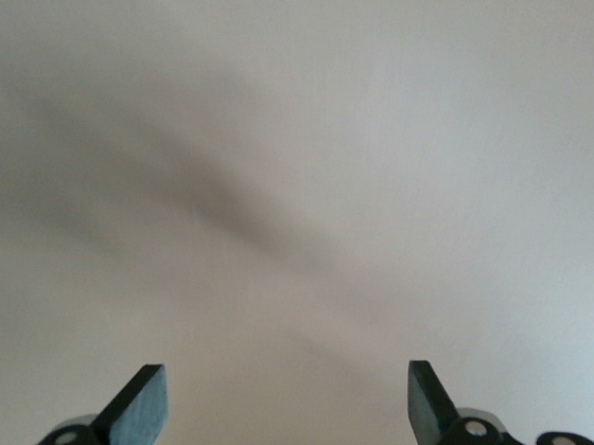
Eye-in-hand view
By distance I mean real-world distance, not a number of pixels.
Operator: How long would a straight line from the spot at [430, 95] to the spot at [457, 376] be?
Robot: 21.6 cm
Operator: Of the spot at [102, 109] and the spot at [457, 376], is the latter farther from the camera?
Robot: Yes
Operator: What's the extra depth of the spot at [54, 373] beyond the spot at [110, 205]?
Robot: 3.9 cm
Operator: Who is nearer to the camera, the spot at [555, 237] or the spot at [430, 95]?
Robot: The spot at [430, 95]
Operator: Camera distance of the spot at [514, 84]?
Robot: 24.5 cm
